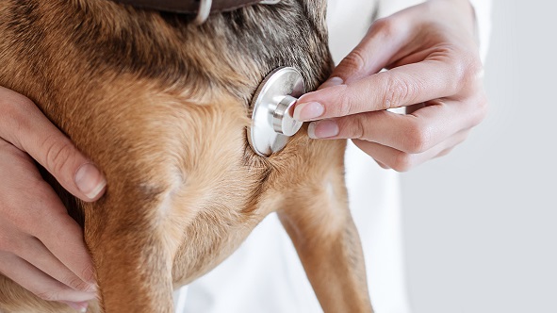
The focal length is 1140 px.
Input: From the stethoscope chest piece at (275, 111), how far is pixel (15, 229)? A rough figure will do.
Output: Around 18 cm
Input: I'm checking: the stethoscope chest piece further than 30 cm from the camera? Return a boolean.
Output: True
Input: Range to pixel (73, 250)? A rough figure will do.
Output: Around 61 cm
